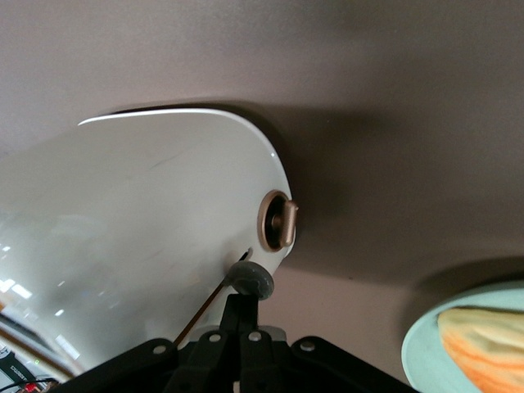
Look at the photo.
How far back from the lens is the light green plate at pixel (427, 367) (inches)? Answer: That's 10.0 in.
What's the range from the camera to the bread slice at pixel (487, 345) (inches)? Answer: 7.6 in from the camera.
